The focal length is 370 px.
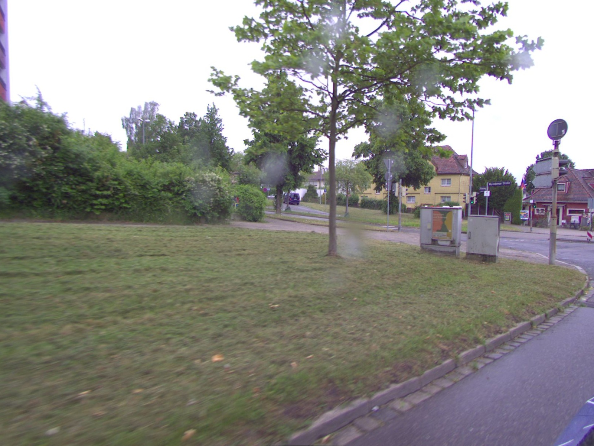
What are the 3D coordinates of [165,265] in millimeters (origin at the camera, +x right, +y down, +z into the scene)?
(-2185, 675, 6152)

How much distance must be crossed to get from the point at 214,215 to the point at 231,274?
36.3 ft

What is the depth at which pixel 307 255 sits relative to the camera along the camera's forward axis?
841 centimetres

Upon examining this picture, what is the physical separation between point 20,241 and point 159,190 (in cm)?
894

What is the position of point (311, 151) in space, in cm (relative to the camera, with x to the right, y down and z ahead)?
(110, -512, 2745)

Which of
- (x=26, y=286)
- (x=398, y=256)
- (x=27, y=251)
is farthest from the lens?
(x=398, y=256)

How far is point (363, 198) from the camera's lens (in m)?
61.1

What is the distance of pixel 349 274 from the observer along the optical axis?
7.05 meters

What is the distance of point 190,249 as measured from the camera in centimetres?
792

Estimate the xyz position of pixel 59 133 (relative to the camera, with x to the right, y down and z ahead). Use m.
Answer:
(-8.14, -2.96, 12.78)

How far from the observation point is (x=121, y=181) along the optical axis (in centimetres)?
1423

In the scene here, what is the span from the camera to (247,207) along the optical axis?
2112cm

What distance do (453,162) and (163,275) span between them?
58545 mm

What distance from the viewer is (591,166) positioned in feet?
176

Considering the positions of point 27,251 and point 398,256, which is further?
point 398,256

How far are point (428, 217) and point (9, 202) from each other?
1353cm

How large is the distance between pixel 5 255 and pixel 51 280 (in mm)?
1503

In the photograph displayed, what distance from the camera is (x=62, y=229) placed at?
8857mm

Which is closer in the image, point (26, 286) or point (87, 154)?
point (26, 286)

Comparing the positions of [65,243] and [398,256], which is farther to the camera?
[398,256]

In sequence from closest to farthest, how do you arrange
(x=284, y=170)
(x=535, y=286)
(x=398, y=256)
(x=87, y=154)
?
(x=535, y=286) → (x=398, y=256) → (x=87, y=154) → (x=284, y=170)

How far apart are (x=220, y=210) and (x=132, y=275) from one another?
1246 centimetres

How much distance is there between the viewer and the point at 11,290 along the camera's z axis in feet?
14.1
